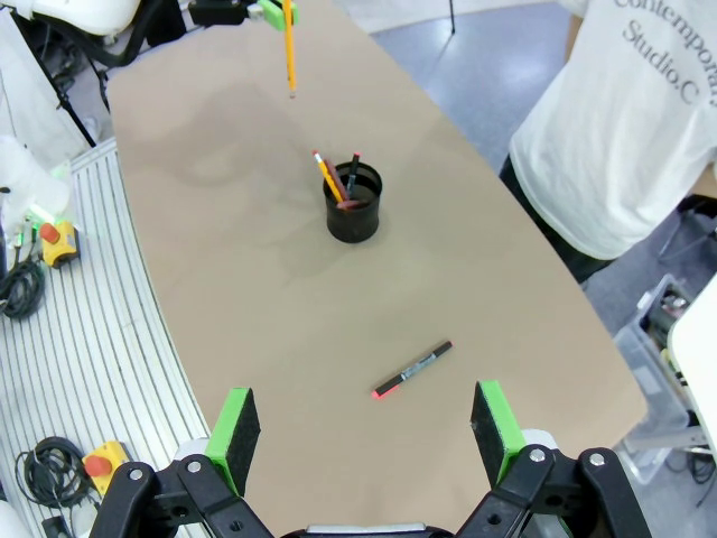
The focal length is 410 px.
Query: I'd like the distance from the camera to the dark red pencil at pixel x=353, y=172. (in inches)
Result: 21.9
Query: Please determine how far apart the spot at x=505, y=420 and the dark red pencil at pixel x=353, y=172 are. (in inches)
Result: 19.3
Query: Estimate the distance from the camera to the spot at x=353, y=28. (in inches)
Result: 32.7
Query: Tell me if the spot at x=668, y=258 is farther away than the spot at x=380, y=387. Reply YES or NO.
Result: YES.
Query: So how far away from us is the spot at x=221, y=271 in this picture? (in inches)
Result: 23.9
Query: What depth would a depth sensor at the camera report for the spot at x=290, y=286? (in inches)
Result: 23.6
